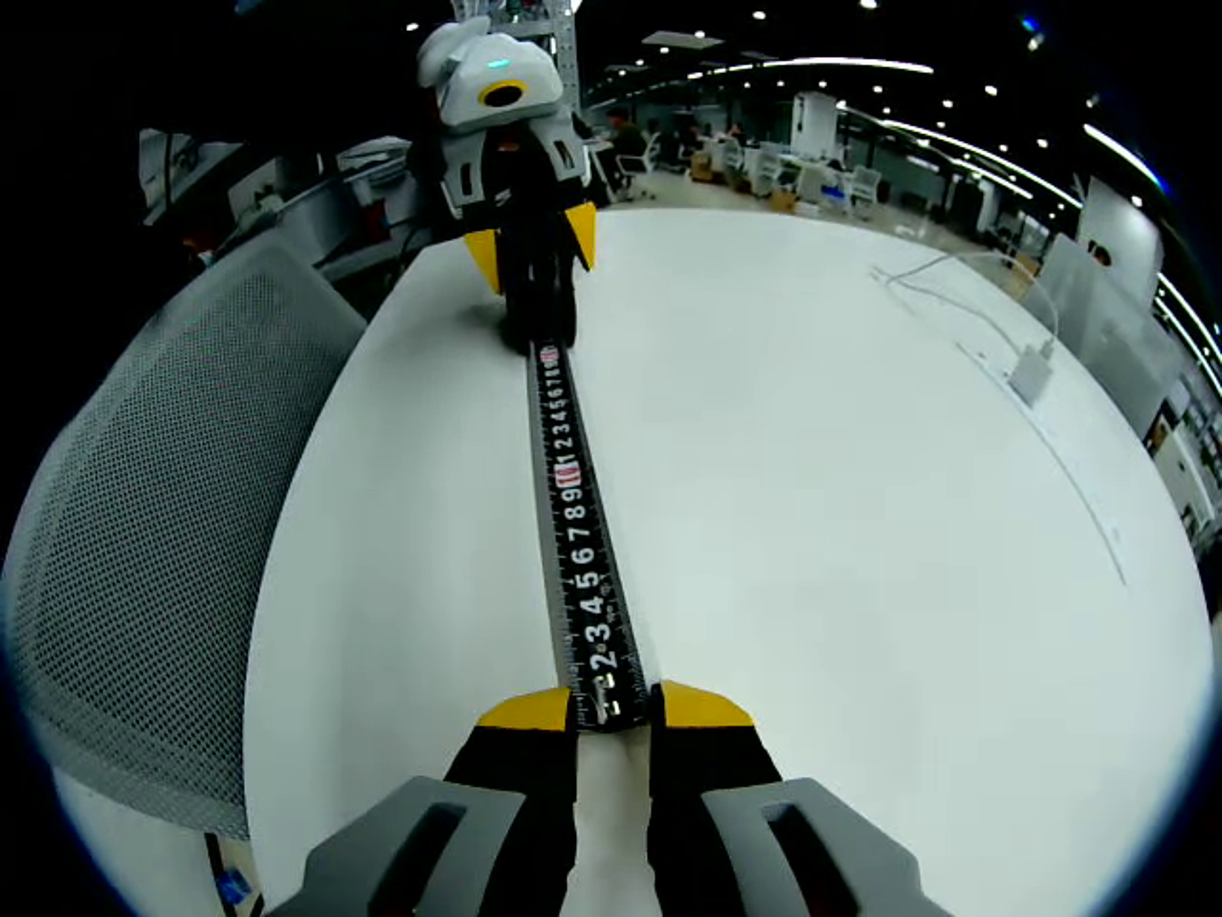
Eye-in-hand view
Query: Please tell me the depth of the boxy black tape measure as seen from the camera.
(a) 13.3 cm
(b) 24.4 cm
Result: a
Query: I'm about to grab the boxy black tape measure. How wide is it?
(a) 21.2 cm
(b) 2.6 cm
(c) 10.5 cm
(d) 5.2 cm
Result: b
